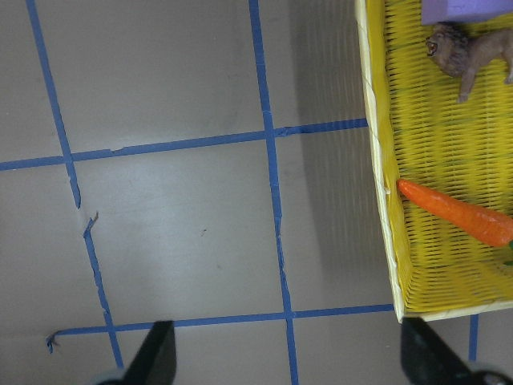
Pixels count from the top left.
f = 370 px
What's the forward offset of the toy lion @ column 460, row 55 from the fingertips along the tool axis? Use centimeters. Answer: 21.7
distance gripper fingertips→the purple block @ column 463, row 11? Use centimeters. Answer: 31.8
need the TCP aimed at the toy lion @ column 460, row 55, camera frame up or down? Answer: up
